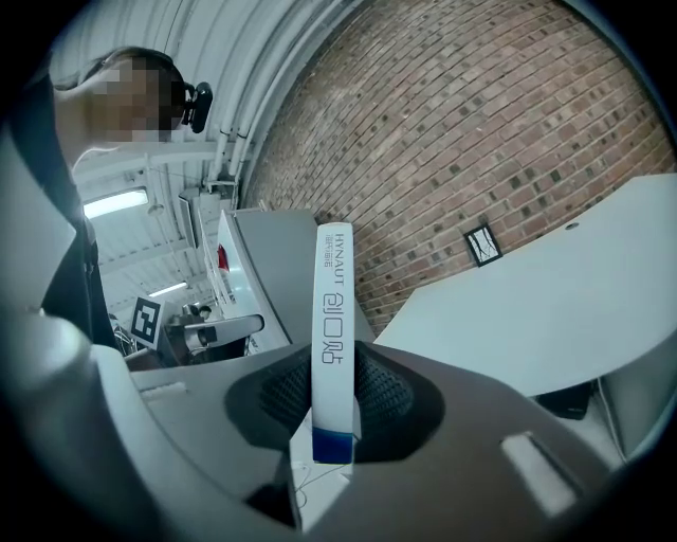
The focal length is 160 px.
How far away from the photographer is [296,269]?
0.81m

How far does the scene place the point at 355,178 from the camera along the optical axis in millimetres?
838

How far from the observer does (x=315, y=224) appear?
3.400 feet

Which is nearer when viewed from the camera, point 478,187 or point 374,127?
point 478,187

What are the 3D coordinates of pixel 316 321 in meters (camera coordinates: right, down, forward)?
(-0.013, 0.034, 0.090)

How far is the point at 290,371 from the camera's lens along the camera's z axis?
0.224 feet

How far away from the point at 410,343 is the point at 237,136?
1.92 meters

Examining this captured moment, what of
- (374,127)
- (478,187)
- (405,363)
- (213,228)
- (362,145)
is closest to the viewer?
(405,363)

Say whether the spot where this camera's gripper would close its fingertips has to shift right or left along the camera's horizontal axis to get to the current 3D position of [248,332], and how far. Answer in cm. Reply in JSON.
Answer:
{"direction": "left", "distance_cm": 11.6}

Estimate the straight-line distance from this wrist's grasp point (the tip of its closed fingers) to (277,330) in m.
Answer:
0.64

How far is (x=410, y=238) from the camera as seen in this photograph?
0.74m

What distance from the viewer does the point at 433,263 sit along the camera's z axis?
2.294 feet

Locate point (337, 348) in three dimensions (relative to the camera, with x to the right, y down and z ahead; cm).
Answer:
(-0.1, 4.9, 8.4)

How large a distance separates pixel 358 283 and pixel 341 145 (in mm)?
867

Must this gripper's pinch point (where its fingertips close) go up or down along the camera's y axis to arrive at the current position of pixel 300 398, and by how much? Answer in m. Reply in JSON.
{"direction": "down", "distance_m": 0.027}

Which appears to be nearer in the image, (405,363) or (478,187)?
(405,363)

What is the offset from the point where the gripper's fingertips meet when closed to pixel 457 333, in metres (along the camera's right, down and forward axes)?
(0.281, 0.111, 0.197)

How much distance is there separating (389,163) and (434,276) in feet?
1.96

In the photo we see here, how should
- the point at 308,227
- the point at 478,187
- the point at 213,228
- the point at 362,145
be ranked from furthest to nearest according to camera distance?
the point at 213,228
the point at 308,227
the point at 362,145
the point at 478,187

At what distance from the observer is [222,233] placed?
2.356 ft

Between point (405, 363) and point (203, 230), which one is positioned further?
point (203, 230)

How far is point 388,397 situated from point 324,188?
110.6cm

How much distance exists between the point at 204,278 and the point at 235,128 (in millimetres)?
4041

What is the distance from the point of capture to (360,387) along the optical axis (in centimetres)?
8.6

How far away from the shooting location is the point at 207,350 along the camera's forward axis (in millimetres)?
179

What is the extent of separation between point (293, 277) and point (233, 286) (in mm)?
434

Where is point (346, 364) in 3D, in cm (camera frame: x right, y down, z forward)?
(0.4, 5.8, 8.2)
